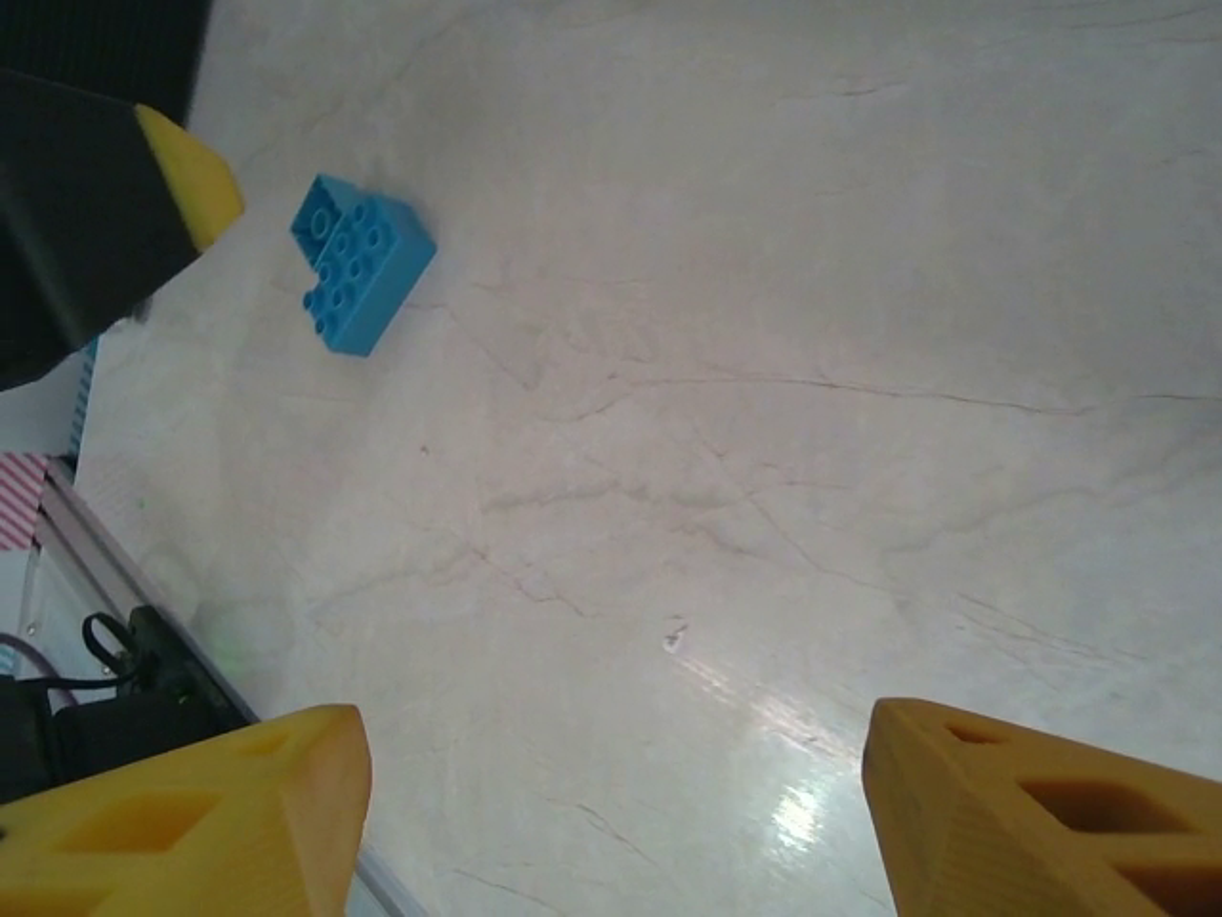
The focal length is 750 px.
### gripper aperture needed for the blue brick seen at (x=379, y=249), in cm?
The span of the blue brick seen at (x=379, y=249) from edge to edge is 4.1 cm.

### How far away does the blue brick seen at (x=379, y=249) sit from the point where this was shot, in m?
The blue brick seen at (x=379, y=249) lies at roughly 0.299 m from the camera.

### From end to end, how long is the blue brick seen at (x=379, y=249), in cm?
The real-world length of the blue brick seen at (x=379, y=249) comes to approximately 6.5 cm.

